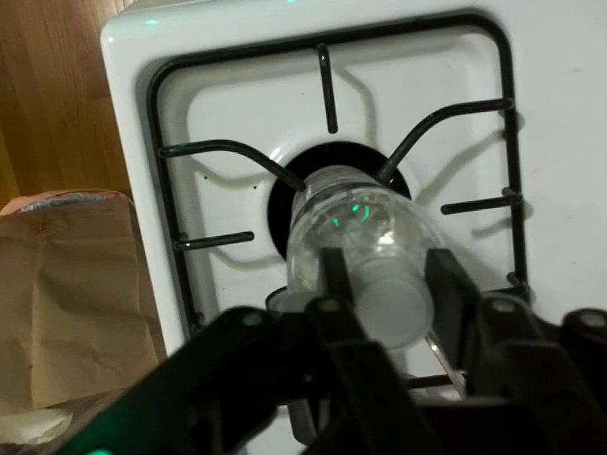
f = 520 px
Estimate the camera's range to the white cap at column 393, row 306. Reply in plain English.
16.3 centimetres from the camera.
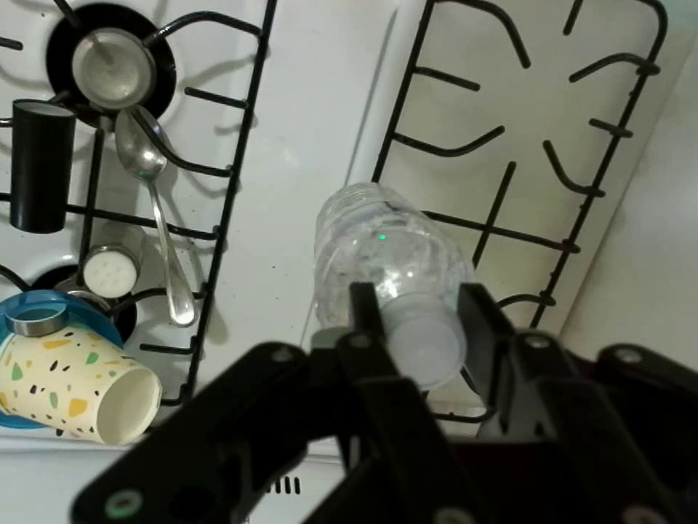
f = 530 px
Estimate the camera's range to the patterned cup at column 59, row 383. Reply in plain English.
37.6 centimetres from the camera.
